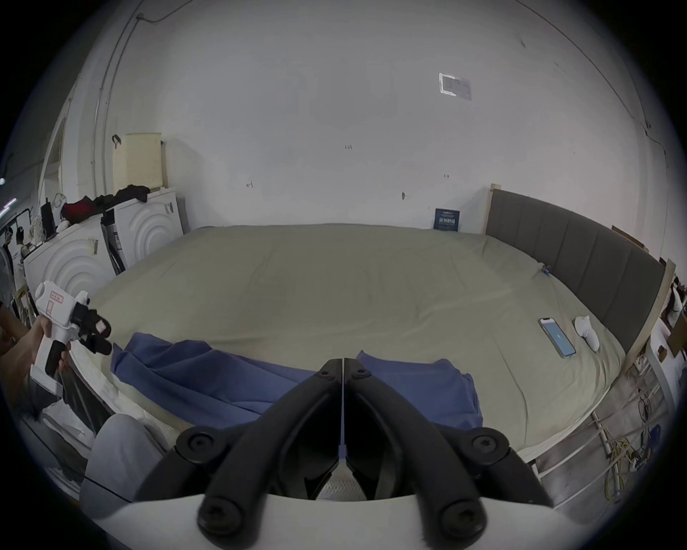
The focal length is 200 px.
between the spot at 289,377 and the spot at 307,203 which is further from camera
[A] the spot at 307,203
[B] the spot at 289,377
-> A
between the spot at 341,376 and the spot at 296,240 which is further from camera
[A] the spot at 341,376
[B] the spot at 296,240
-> B
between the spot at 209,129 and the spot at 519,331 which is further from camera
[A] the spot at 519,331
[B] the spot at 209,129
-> B
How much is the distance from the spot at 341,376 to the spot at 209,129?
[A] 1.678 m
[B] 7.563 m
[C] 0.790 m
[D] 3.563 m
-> A
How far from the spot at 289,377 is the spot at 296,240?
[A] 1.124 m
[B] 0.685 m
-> B
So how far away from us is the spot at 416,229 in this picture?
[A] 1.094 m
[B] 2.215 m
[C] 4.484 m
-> A
